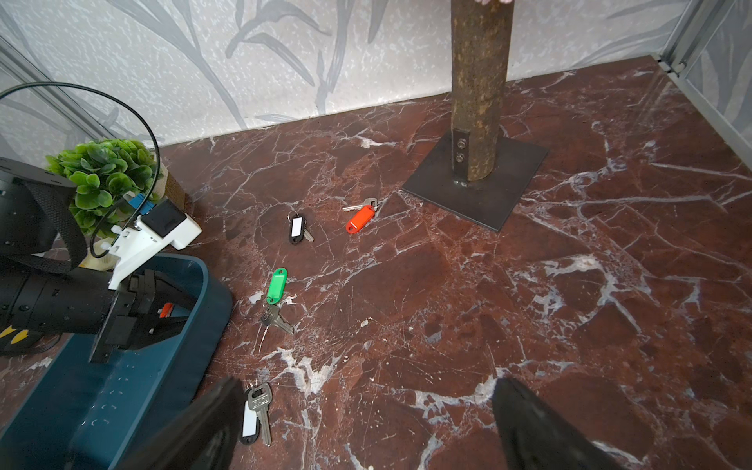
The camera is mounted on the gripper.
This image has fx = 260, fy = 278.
- If you push the green-tagged key seen at (275, 292) sideways from its left side, as seen from the camera, does it move away from the gripper or toward the gripper?
- toward the gripper
- If the green-tagged key seen at (275, 292) is the target, is a rightward correction in the camera view the wrong move?
- yes
